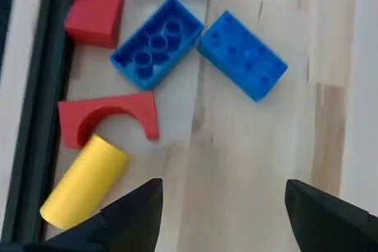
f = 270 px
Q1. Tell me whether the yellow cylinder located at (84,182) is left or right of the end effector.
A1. left

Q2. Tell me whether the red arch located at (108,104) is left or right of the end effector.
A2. left

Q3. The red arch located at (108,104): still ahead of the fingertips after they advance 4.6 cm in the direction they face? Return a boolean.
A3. True

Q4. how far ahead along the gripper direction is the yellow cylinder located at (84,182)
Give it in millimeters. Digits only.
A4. 52

